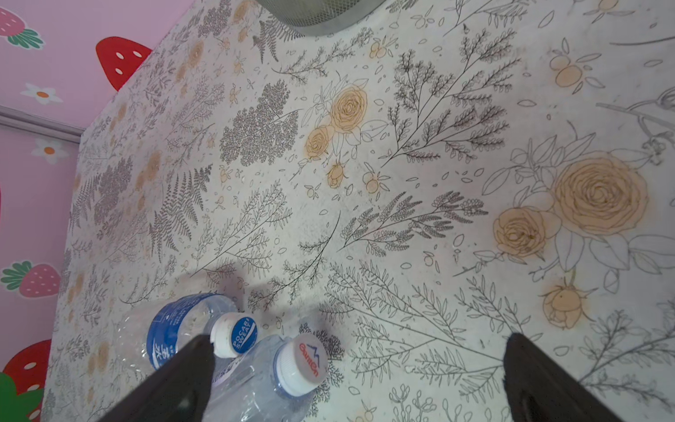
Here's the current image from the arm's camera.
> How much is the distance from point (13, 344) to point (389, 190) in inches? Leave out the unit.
32.0
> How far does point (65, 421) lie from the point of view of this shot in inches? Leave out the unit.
20.7
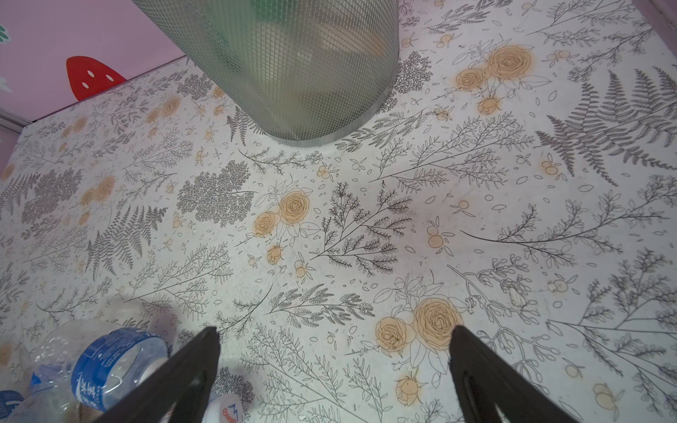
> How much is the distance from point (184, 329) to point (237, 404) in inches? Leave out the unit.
4.4
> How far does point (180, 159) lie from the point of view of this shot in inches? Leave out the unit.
14.7
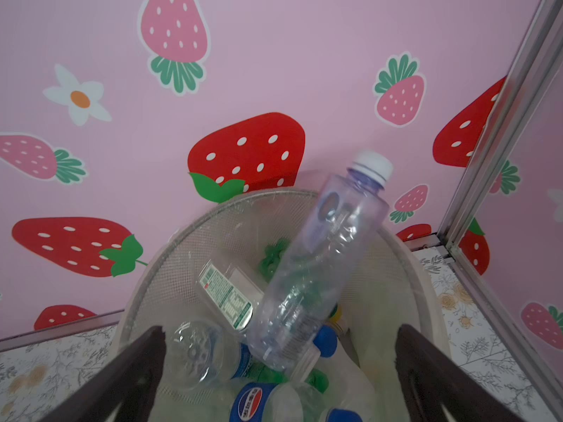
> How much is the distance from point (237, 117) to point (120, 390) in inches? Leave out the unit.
11.5
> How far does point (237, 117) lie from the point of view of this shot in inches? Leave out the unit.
12.2
